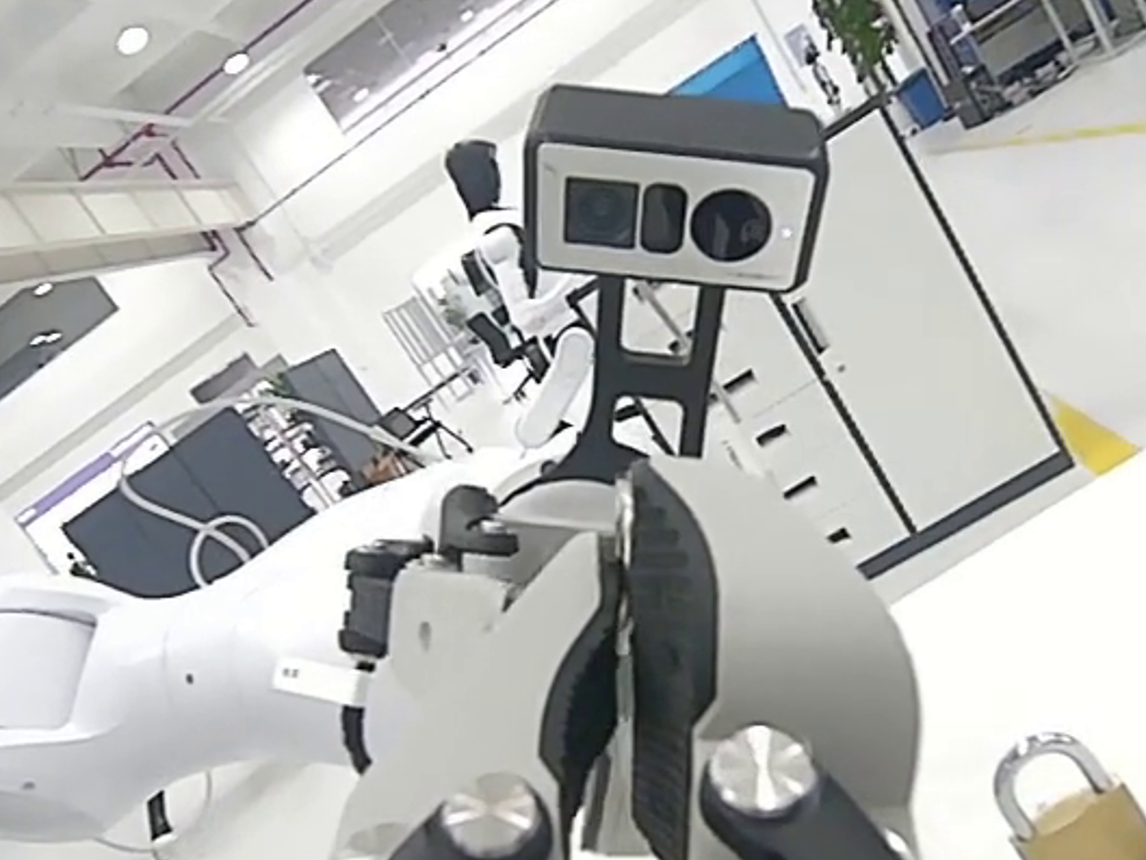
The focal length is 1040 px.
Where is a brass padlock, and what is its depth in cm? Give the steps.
Pixel: (1082, 841)
Edge pixels: (1017, 844), (1116, 782)
Size in the image = √((1116 - 1017)² + (844 - 782)²) = 117 px
True size ≈ 4.0 cm
Depth = focal length · true size / size in the image = 1040 · 4.0 / 117 = 35.6 cm
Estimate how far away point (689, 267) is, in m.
0.240
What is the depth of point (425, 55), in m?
5.958
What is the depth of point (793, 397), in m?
2.228
